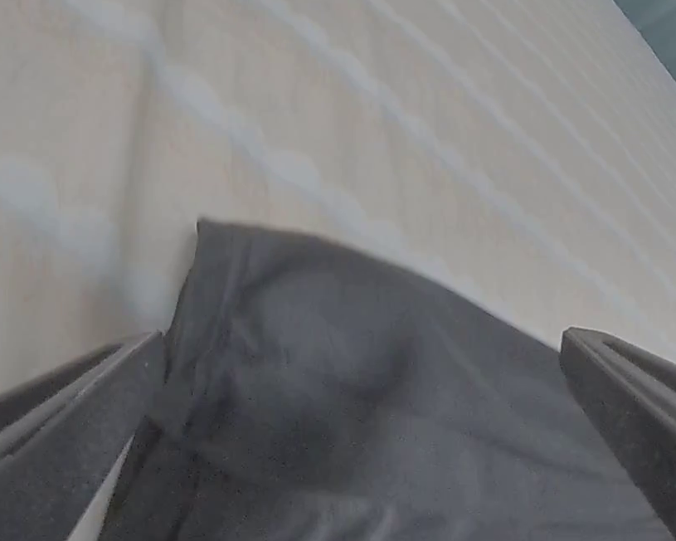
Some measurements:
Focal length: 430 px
Relative to point (144, 148), point (615, 67) is further back by 0.439 m.
The segment joining point (412, 86) and point (144, 148) has a length of 0.171 m.
Point (18, 292) lies at roughly 0.119 m from the camera.
Measured in 3D, the distance from point (615, 67) to point (18, 292) is 0.810 m.
